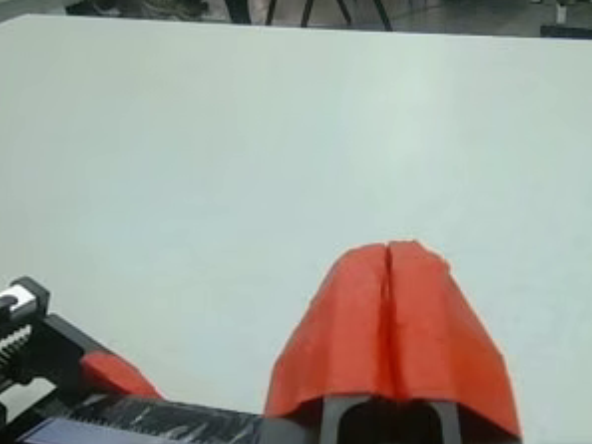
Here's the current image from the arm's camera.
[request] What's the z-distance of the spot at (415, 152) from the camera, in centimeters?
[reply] 40.8cm
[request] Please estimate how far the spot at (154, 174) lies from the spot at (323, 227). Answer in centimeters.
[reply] 15.0cm
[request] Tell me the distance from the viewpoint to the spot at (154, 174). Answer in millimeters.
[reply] 433mm
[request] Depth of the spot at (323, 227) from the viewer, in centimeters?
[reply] 33.8cm
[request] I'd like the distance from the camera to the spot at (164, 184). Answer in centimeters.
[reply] 41.4cm
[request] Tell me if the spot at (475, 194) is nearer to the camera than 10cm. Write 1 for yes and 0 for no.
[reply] 0
